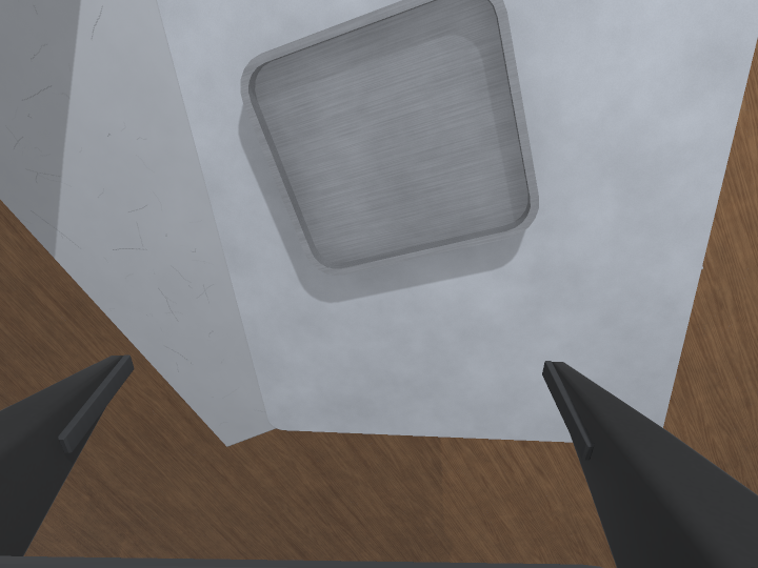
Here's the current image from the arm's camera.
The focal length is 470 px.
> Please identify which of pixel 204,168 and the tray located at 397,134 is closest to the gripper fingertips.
tray located at 397,134
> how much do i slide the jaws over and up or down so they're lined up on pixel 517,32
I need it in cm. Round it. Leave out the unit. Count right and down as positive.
+10, -7
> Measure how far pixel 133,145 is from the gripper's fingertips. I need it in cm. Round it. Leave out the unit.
38
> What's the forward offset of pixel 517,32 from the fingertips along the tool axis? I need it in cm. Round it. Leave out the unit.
27
